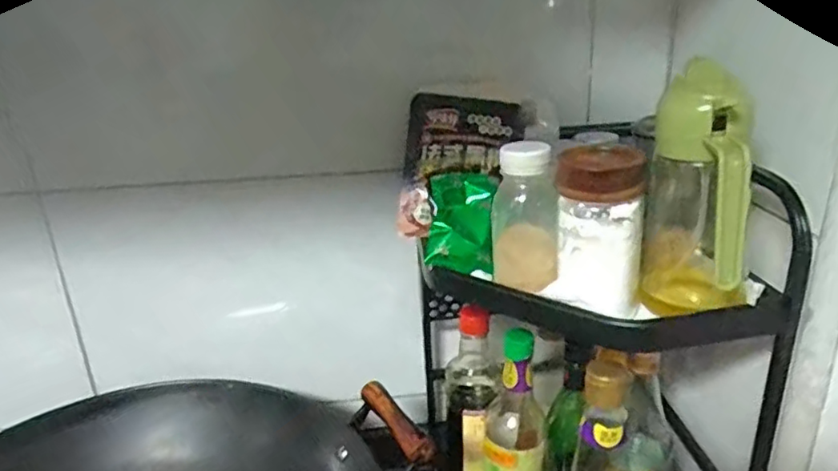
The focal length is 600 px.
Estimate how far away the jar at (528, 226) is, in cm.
48.9
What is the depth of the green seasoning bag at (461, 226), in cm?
55.6
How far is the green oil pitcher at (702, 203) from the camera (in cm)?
44.7
